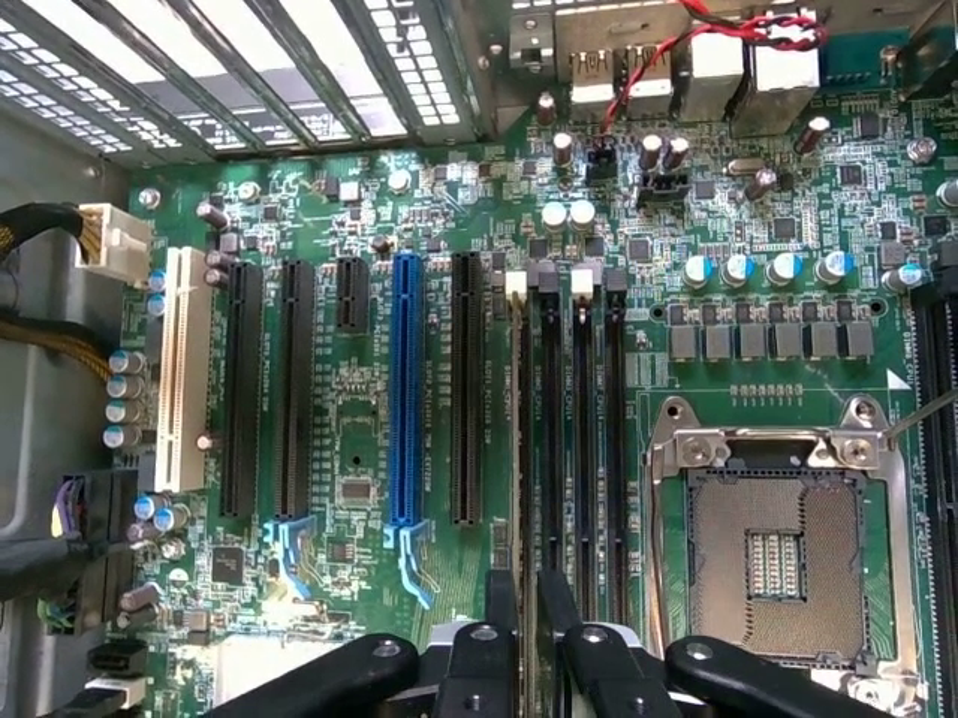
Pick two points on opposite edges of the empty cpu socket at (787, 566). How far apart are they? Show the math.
True span ≈ 4.9 cm
Edges: (690, 566), (859, 566)
Apparent span = 859 - 690 = 169 px
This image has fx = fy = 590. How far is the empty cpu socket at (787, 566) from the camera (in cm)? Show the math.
Distance from the camera = focal length · true span / apparent span = 590 · 4.9 / 169 = 17.1 cm
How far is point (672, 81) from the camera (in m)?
0.189
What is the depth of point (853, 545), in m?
0.177
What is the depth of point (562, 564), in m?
0.189
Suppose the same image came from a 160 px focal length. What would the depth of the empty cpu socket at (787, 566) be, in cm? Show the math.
Distance from the camera = focal length · true span / apparent span = 160 · 4.9 / 169 = 4.6 cm
